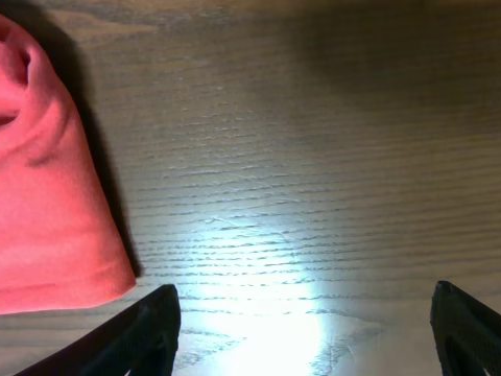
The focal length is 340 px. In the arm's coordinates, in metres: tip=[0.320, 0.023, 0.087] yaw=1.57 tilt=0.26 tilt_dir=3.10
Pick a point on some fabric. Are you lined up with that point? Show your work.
Fabric: at (49, 255)
Where the gripper would land: (301, 219)
Gap right in the picture ≈ -0.144 m
Gap up in the picture ≈ -0.020 m
Picture right, in the arm's axes = (cos(yaw), sin(yaw)) = (cos(1.57), sin(1.57)) = (0.001, 1.000)
Picture up, in the arm's axes = (-sin(yaw), cos(yaw)) = (-1.000, 0.001)
Move = gap right × picture right + gap up × picture up = -0.144 × (0.001, 1.000) + (-0.020) × (-1.000, 0.001) = (0.020, -0.144) m
Target = tip + move = (0.320, 0.023) + (0.020, -0.144) = (0.340, -0.121) m
Length of the move = √(0.020² + (-0.144)²) = 0.145 m
Lined up (within 0.02 m)? 0.145 ≥ 0.02, so no
